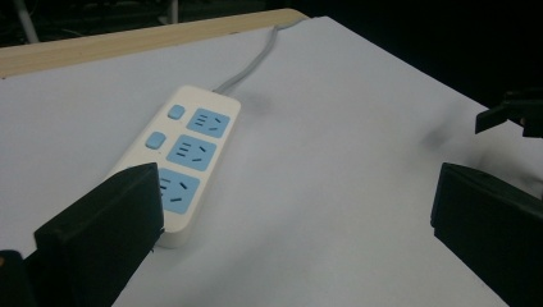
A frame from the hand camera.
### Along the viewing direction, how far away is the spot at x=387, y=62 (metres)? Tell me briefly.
Roughly 0.540 metres from the viewpoint.

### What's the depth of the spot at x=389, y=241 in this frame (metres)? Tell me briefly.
The spot at x=389, y=241 sits about 0.265 metres away.

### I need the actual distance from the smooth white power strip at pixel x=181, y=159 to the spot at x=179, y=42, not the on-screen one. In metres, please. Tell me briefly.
That's roughly 0.298 metres.

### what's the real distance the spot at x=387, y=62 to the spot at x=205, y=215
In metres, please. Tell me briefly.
Roughly 0.474 metres.

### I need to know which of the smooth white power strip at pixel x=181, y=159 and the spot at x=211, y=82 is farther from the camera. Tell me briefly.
The spot at x=211, y=82 is deeper.

